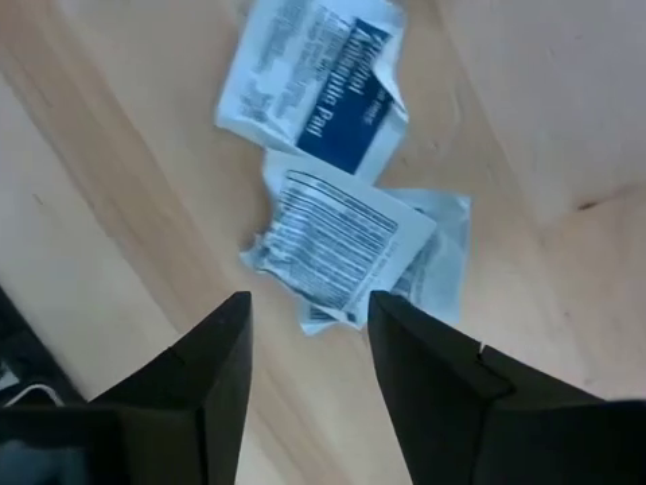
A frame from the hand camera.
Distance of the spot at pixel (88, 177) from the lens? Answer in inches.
~5.6 inches
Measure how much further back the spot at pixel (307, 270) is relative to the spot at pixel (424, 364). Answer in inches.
~1.9 inches
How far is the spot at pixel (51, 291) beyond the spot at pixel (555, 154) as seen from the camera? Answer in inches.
~2.0 inches
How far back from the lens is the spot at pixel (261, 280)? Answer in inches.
~5.7 inches
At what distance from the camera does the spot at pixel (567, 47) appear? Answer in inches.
~4.2 inches
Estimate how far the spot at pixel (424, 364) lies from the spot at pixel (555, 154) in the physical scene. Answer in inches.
~2.6 inches
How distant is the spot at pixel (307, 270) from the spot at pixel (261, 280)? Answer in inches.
~0.8 inches
